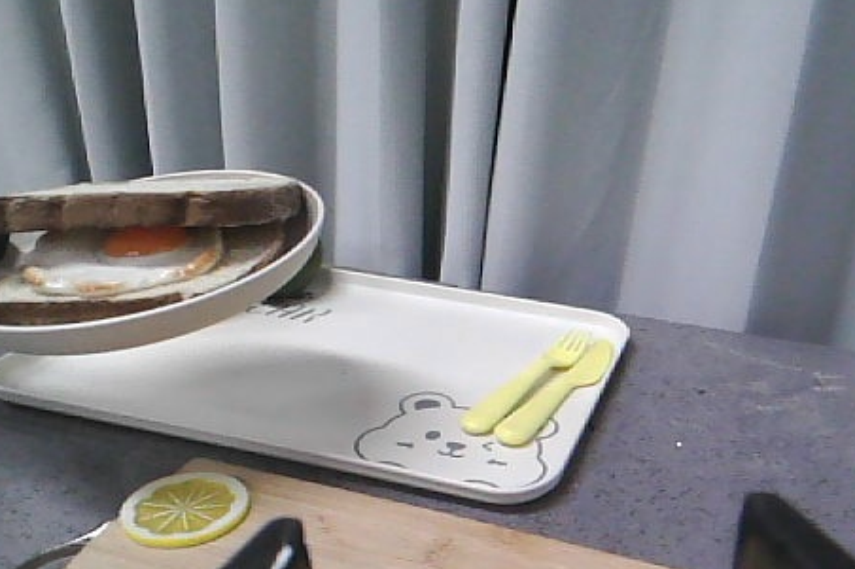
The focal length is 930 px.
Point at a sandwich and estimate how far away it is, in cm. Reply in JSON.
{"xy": [122, 248], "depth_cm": 45.7}
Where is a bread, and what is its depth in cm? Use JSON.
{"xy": [180, 199], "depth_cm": 44.3}
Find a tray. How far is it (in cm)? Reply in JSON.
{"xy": [352, 379], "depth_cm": 62.3}
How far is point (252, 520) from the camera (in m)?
0.454
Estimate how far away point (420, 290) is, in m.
0.759
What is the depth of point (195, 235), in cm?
45.4
